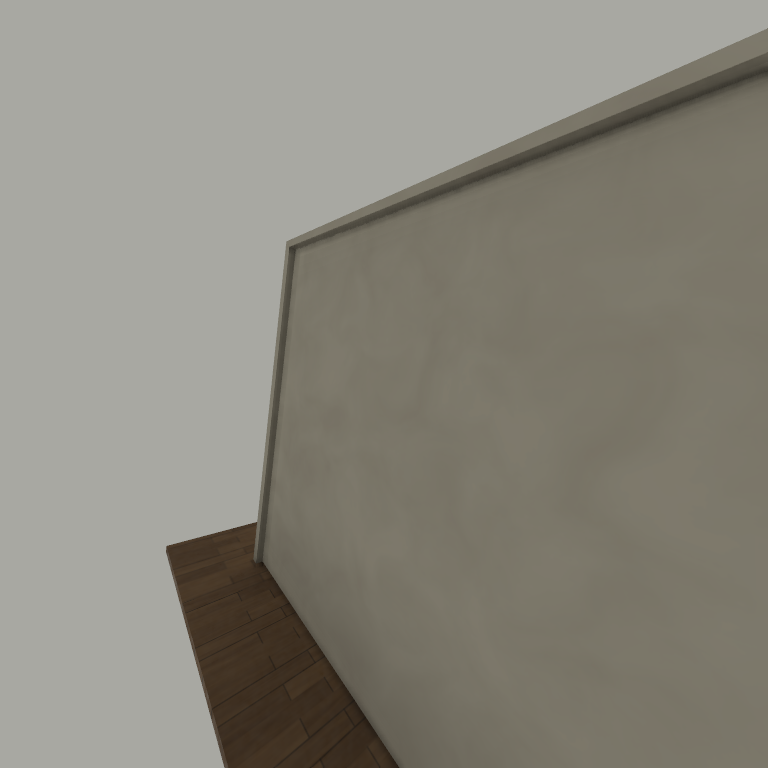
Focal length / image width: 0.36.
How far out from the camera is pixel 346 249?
67.74 inches

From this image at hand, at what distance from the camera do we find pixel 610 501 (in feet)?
2.603

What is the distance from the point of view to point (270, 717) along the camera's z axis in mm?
1389

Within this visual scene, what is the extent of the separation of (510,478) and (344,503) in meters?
0.961

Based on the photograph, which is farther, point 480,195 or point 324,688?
point 324,688

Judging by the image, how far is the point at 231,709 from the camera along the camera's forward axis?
1.399 m

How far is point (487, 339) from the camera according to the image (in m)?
1.067

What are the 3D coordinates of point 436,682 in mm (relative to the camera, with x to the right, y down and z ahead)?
(202, 1146, 1160)

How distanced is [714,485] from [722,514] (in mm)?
60

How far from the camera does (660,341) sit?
0.736 meters

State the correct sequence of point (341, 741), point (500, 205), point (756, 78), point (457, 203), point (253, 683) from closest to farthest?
point (756, 78)
point (500, 205)
point (457, 203)
point (341, 741)
point (253, 683)

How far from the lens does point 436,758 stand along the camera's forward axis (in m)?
1.145

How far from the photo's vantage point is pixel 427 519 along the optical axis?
1224mm

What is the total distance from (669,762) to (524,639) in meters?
0.336

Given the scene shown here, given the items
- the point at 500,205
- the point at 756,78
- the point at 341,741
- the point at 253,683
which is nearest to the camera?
the point at 756,78

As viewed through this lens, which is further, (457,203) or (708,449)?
(457,203)

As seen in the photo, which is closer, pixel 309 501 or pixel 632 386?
pixel 632 386

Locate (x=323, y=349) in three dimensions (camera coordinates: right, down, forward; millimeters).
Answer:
(-371, -212, 1854)

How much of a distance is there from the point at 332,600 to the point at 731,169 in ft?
7.275

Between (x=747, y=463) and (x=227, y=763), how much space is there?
2.037 metres

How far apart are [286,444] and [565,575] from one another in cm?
178.3

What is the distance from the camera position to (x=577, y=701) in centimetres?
82.7

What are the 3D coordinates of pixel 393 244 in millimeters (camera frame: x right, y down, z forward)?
(45, -665, 1439)
